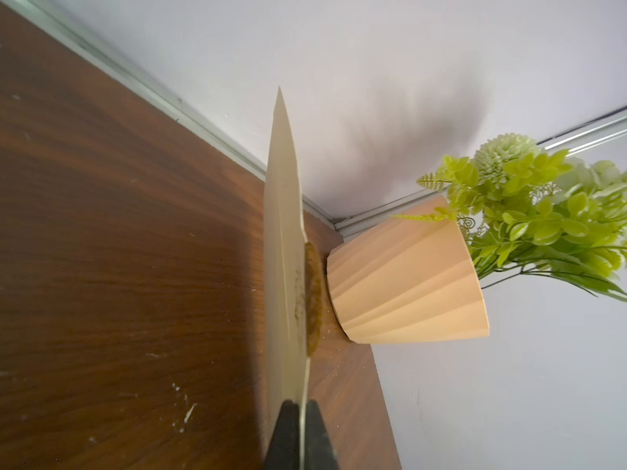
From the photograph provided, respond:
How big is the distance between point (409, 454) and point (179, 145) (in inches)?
22.92

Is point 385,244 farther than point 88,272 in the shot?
Yes

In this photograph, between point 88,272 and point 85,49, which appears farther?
point 85,49

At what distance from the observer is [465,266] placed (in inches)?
11.71

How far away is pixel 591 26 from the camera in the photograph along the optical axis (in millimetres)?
272

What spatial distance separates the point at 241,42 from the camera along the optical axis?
0.637ft

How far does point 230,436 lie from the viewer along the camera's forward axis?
150mm

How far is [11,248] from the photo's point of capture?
9.2 cm

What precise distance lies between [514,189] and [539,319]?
0.312 meters

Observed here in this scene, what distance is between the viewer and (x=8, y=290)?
0.287ft

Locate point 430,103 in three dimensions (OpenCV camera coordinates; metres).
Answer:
(0.124, -0.130, 0.304)

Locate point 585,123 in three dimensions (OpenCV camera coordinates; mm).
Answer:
(413, -159, 448)

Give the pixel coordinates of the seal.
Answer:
(312,300)

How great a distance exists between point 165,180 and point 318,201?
11.76 inches

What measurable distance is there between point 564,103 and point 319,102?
341 mm

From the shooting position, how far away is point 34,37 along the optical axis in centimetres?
13.2

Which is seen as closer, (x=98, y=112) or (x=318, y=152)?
(x=98, y=112)

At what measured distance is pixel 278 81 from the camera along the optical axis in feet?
0.753
